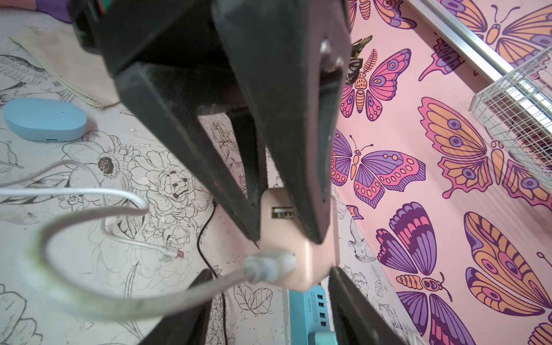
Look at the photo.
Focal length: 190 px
Shift needed to aim at the pink charger adapter at pixel [298, 238], excluding any forward motion? No need to be exact. -> 0.01m to the right, 0.03m up
How much does the wrist need to advance for the fingertips to be even with the pale blue oval case at pixel [44, 119]? No need to be exact. -> around 0.14m
Estimate how far the pale blue oval case at pixel [44, 119] sits to the left or right of the gripper tips. No need to be exact. -> 0.24m to the left
